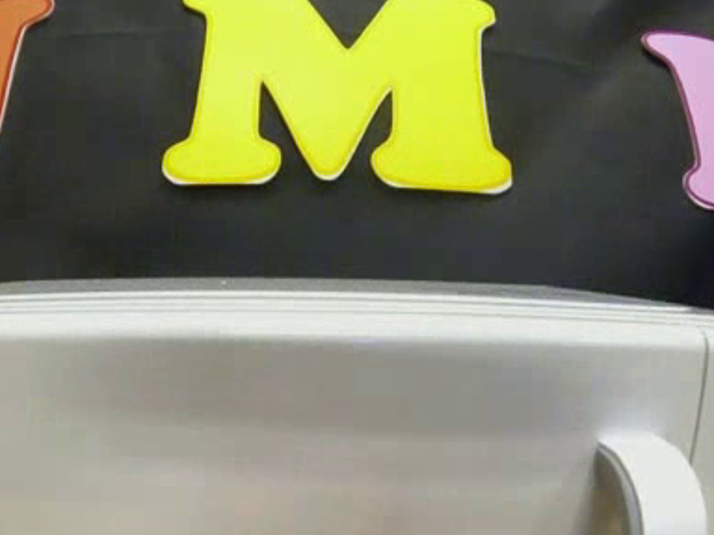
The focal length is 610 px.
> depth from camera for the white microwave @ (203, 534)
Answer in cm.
Relative to the camera, the white microwave @ (203, 534) sits at a depth of 11.9 centimeters.
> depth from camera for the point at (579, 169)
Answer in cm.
Relative to the camera, the point at (579, 169) sits at a depth of 59.2 centimeters.
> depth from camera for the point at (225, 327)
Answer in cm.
Relative to the camera, the point at (225, 327) sits at a depth of 12.1 centimeters.
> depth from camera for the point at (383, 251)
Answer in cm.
Relative to the camera, the point at (383, 251) sits at a depth of 56.9 centimeters.
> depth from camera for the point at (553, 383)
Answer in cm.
Relative to the camera, the point at (553, 383) sits at a depth of 12.8 centimeters.
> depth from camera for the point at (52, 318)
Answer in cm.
Relative to the camera, the point at (52, 318) sits at a depth of 12.0 centimeters.
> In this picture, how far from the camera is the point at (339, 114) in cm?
The point at (339, 114) is at a depth of 57.5 centimeters.
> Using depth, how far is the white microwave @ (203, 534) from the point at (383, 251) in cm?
The actual distance between the white microwave @ (203, 534) and the point at (383, 251) is close to 46.2 centimeters.
